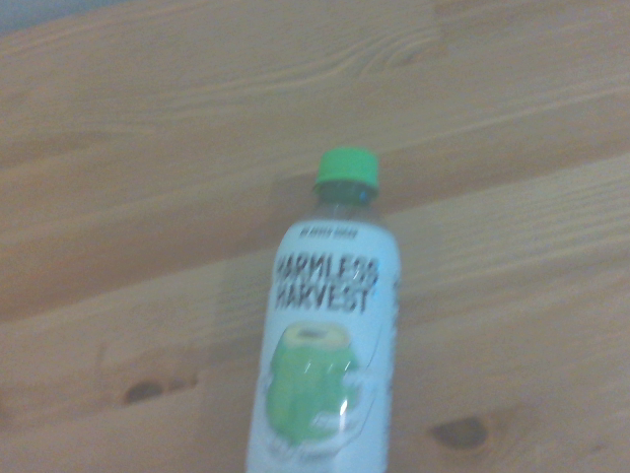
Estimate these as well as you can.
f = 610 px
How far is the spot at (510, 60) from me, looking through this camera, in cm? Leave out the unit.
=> 34.6
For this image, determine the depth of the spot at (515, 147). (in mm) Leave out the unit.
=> 332
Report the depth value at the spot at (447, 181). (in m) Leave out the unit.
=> 0.329
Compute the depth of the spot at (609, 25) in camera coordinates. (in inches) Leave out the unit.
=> 13.7
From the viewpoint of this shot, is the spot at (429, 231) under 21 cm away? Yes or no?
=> no
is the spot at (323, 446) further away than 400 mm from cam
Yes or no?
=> no
